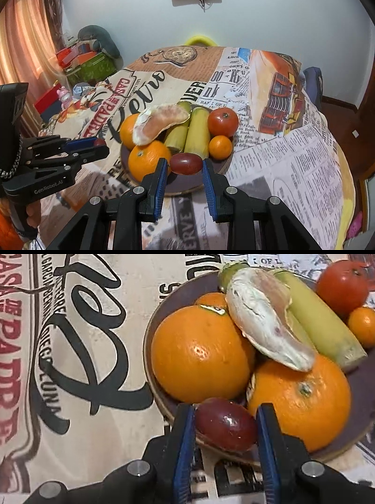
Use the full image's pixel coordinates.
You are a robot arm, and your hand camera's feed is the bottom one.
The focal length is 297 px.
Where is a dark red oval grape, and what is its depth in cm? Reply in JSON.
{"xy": [226, 423], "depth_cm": 11.2}
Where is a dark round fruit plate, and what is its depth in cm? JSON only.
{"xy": [367, 407], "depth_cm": 19.7}
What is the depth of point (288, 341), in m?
0.152
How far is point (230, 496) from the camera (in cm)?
16.1
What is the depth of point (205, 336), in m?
0.173
